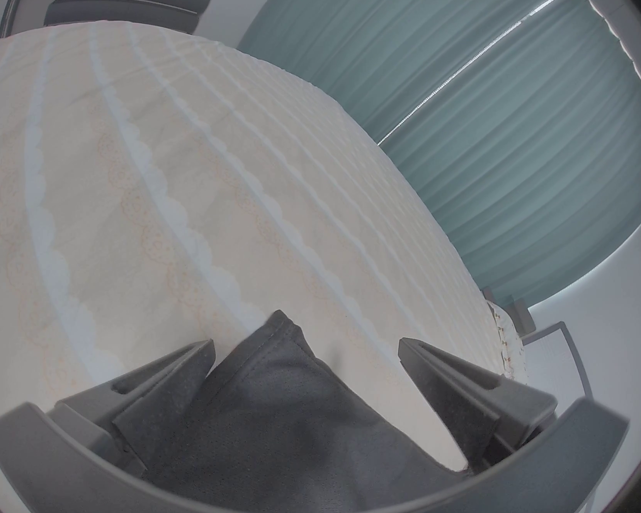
Prompt: Work out how far the surface at x=360, y=308 is from the camera's viewpoint. Measure in cm.
Response: 18.2

Prompt: How far does the camera sit from the surface at x=267, y=311, in cm?
Response: 12.0

Prompt: Give the depth of the surface at x=231, y=412 relative to the camera. Measure in cm.
Response: 7.3

Prompt: Tell me how far it is between the surface at x=320, y=121 and the surface at x=325, y=157. Measure in cm.
Response: 20.3

Prompt: Figure out whether the surface at x=285, y=273 or the surface at x=325, y=157 is nearer the camera.
Response: surface at x=285, y=273

Prompt: Estimate how far from the lens the surface at x=320, y=121 is. Measure in cm.
Response: 43.5

Prompt: Report the depth value at the surface at x=364, y=271. Measure in cm.
Response: 21.8

